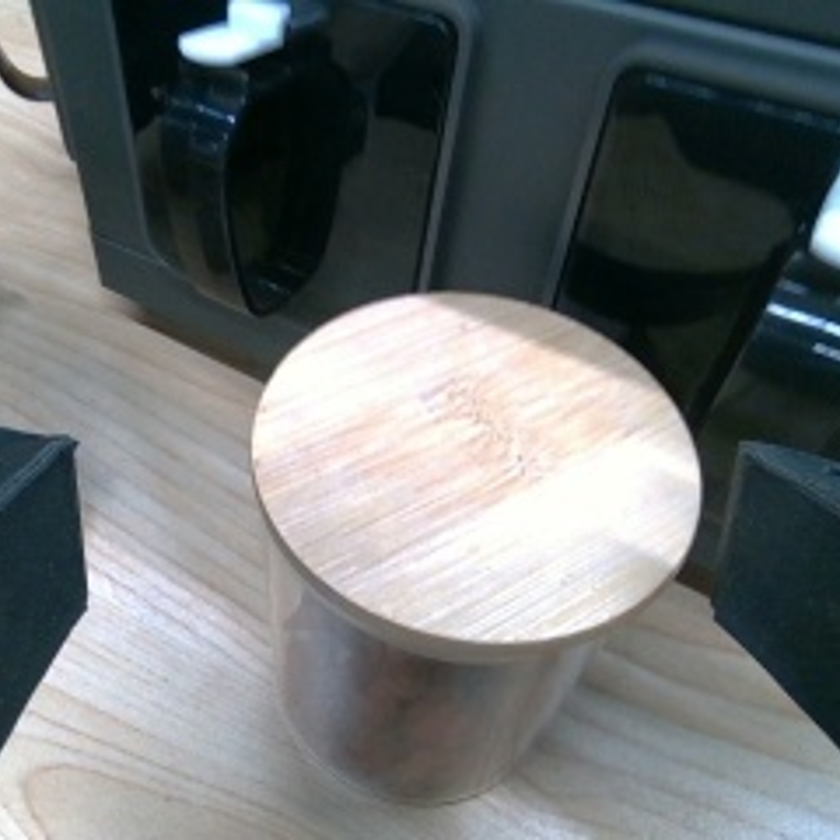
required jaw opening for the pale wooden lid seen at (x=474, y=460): 2.6 in.
